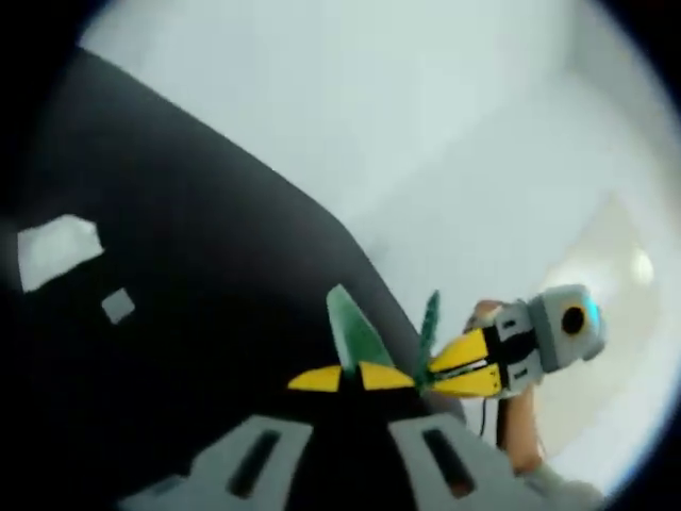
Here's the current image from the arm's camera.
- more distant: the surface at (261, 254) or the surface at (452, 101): The surface at (452, 101)
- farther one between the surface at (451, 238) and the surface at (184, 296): The surface at (451, 238)
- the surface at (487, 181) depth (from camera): 0.560 m
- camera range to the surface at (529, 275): 0.465 m
